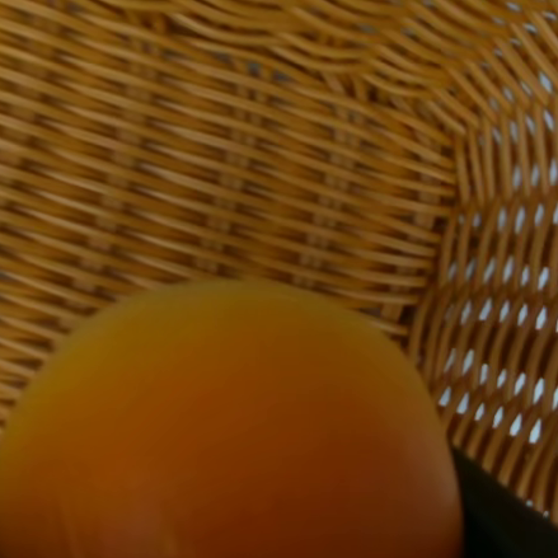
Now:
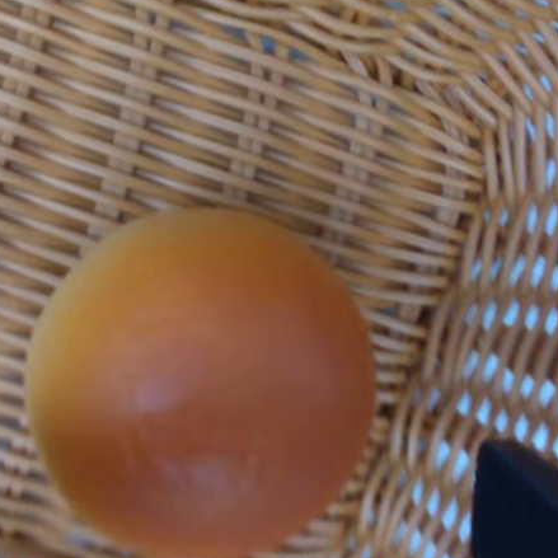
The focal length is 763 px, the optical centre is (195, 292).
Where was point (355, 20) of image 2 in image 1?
[330, 43]
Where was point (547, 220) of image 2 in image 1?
[515, 221]
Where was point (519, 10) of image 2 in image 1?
[478, 29]
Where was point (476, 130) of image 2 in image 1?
[447, 139]
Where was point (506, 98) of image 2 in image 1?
[473, 109]
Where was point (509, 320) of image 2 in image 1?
[483, 317]
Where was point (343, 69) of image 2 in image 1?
[322, 87]
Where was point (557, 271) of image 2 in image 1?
[525, 268]
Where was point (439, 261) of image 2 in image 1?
[417, 262]
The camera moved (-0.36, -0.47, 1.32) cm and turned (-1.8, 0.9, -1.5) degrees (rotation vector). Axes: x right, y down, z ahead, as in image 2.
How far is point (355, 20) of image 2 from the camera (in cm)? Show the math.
Match in image 1: (330, 43)
Lens distortion: small
With the camera's turn undone = (330, 43) rotated by (1.8, -0.9, 1.5) degrees = (326, 20)
Disparity in x = 326 - 355 = -29 px
Pixels from centre = 326 - 195 = 131 px
Depth = (focal length * move right - pixels from centre * move ahead) / disparity = (763 * (-0.36) - 131 * 1.32) / (-29) = (-274.68 - 172.92) / (-29) = -447.6 / (-29) = 15.4 cm
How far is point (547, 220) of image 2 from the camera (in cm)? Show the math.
Match in image 1: (515, 221)
Lens distortion: small
With the camera's turn undone = (515, 221) rotated by (1.8, -0.9, 1.5) degrees = (504, 206)
Disparity in x = 504 - 547 = -43 px
Pixels from centre = 504 - 195 = 309 px
Depth = (focal length * move right - pixels from centre * move ahead) / disparity = (763 * (-0.36) - 309 * 1.32) / (-43) = (-274.68 - 407.88) / (-43) = -682.56 / (-43) = 15.9 cm
